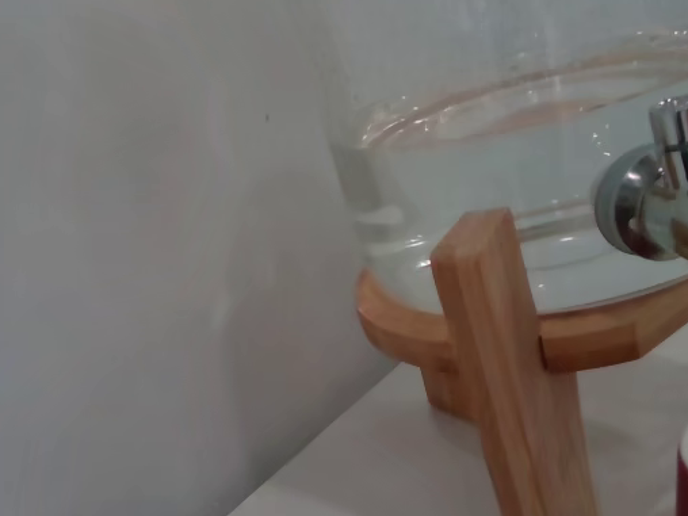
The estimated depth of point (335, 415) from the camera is 44.8 centimeters.
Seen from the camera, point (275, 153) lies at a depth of 41.3 centimeters.
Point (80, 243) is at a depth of 33.5 centimeters.
